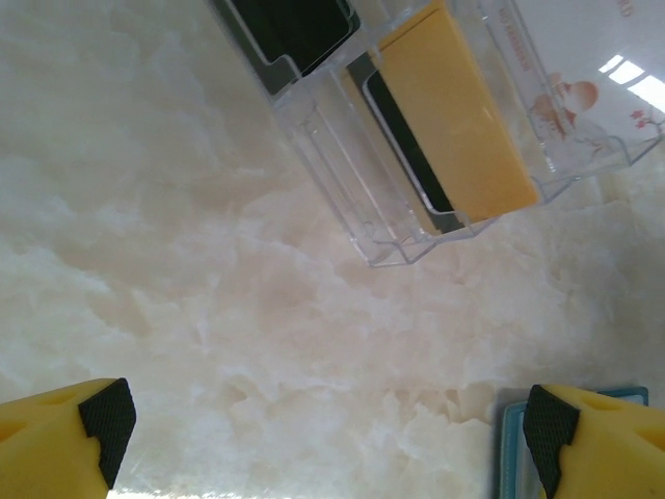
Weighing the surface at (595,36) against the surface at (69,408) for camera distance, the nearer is the surface at (69,408).
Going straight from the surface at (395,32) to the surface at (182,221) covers 12 centimeters.
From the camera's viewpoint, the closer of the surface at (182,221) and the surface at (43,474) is the surface at (43,474).
